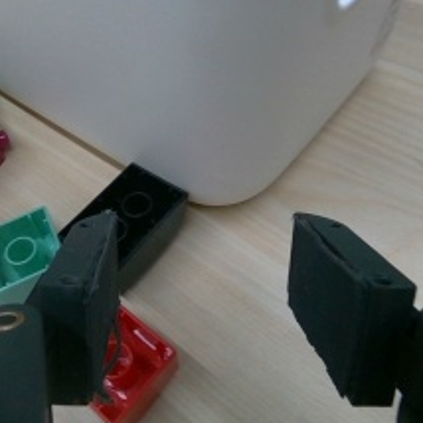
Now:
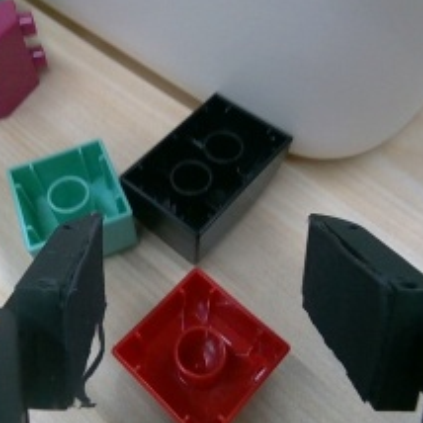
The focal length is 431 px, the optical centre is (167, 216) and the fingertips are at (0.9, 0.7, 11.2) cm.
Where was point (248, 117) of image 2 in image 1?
[155, 180]
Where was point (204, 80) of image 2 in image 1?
[127, 152]
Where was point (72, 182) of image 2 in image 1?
[23, 241]
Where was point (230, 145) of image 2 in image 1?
[141, 203]
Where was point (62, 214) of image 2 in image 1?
[17, 265]
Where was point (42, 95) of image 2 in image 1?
[6, 170]
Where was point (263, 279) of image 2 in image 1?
[175, 303]
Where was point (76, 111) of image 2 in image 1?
[33, 181]
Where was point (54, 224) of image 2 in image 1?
[13, 273]
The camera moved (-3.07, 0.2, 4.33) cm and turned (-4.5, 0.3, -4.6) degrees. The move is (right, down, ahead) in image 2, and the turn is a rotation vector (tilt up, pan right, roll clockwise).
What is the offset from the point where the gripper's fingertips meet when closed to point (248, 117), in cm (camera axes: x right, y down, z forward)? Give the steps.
Match in image 1: (155, 180)
Lens distortion: small
Corrected for the turn = (155, 180) rotated by (4.5, -0.3, 4.6) degrees = (157, 145)
Parallax in x = 157 − 248 = -91 px
Pixels from centre = 157 − 167 = -10 px
Depth = (focal length × move right − pixels from centre × move ahead) / parallax = (431 × (-3.07) − (-10) × 4.33) / (-91) = (-1323.17 − (-43.3)) / (-91) = -1279.87 / (-91) = 14.1 cm
Right of the camera = (x − centre x) × depth / focal length = (248 − 167) × 14.1 / 431 = 2.6 cm
Down from the camera = (y − centre y) × depth / focal length = (117 − 216) × 14.1 / 431 = -3.2 cm
Offset = (right, down, depth) − fingertips = (2.6, -3.2, 14.1) − (0.9, 0.7, 11.2) = (1.7, -3.9, 2.9) cm
Would closing now pinch that exact spot? no
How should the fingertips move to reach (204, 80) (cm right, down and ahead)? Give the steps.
Match in image 1: (127, 152)
Lens distortion: small
Corrected for the turn = (127, 152) rotated by (4.5, -0.3, 4.6) degrees = (131, 114)
Parallax in x = 131 − 204 = -73 px
Pixels from centre = 131 − 167 = -36 px
Depth = (focal length × move right − pixels from centre × move ahead) / parallax = (431 × (-3.07) − (-36) × 4.33) / (-73) = (-1323.17 − (-155.88)) / (-73) = -1167.29 / (-73) = 16.0 cm
Right of the camera = (x − centre x) × depth / focal length = (204 − 167) × 16.0 / 431 = 1.4 cm
Down from the camera = (y − centre y) × depth / focal length = (80 − 216) × 16.0 / 431 = -5.0 cm
Offset = (right, down, depth) − fingertips = (1.4, -5.0, 16.0) − (0.9, 0.7, 11.2) = (0.5, -5.7, 4.8) cm
Would closing now pinch that exact spot? no
